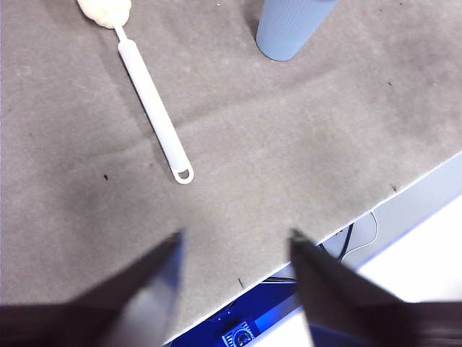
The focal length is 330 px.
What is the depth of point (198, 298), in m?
0.287
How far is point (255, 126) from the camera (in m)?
0.374
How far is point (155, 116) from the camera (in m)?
0.329
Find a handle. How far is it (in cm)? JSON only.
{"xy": [133, 61], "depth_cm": 33.8}
